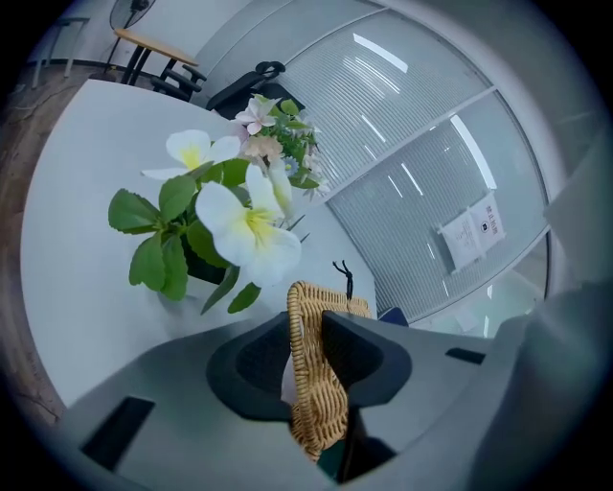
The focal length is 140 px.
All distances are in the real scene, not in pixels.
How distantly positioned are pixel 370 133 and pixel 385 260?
76.7 cm

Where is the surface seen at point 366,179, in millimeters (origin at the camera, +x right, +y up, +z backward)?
(353, 365, -764)

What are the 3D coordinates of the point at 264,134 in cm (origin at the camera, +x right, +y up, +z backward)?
(-7.2, 19.2, -21.7)

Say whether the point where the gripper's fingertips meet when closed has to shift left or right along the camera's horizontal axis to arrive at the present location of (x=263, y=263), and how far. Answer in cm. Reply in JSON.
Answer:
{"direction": "left", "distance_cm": 2.7}

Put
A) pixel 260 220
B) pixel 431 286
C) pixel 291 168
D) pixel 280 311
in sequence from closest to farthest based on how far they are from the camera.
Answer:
pixel 260 220 < pixel 280 311 < pixel 291 168 < pixel 431 286

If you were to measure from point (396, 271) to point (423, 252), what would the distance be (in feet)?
0.69

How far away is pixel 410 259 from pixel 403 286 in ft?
0.62

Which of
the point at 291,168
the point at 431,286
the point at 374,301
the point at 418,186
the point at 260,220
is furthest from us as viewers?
the point at 431,286

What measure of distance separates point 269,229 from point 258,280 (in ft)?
0.08

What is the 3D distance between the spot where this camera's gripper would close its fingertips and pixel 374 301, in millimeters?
616

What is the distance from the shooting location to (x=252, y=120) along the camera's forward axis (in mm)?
184

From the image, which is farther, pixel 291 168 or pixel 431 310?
pixel 431 310

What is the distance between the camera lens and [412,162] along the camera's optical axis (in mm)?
649

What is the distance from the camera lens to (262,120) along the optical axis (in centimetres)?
18.6

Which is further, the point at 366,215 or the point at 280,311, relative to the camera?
the point at 366,215

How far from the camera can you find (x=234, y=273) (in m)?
0.06

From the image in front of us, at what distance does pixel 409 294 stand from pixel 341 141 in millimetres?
1076

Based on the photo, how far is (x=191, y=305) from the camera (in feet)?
0.39

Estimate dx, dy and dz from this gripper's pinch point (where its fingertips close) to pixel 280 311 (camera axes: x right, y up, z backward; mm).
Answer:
(-47, -51, -97)

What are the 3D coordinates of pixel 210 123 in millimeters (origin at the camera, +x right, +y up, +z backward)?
(-285, 358, -311)

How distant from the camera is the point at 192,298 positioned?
0.407 ft

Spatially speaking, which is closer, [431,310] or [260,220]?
[260,220]

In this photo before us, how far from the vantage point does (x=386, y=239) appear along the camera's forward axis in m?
0.81

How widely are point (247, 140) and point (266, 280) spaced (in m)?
0.26

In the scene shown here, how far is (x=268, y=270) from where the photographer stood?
0.07 metres

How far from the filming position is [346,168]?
776 millimetres

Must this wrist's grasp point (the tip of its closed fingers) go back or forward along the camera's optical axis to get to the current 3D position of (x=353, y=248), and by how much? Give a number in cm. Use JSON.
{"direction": "forward", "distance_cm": 70.7}
